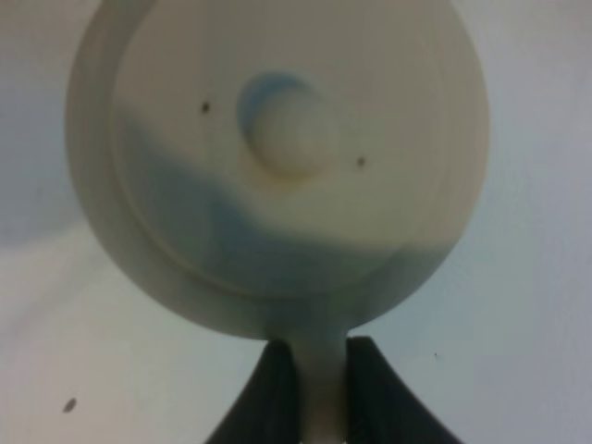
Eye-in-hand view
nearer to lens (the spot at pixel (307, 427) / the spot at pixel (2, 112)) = spot at pixel (307, 427)
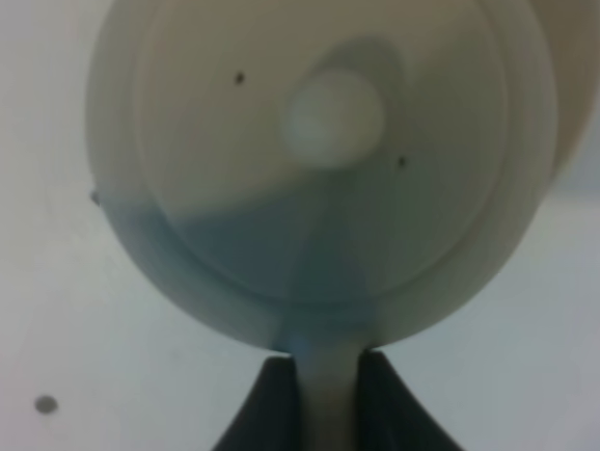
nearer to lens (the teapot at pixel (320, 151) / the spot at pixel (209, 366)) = teapot at pixel (320, 151)
